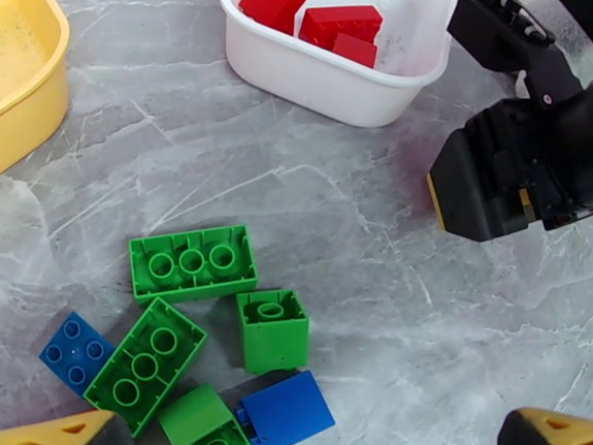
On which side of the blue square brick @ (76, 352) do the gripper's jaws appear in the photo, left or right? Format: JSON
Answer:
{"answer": "right"}
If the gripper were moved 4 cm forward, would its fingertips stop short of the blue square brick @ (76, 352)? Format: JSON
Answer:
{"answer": true}
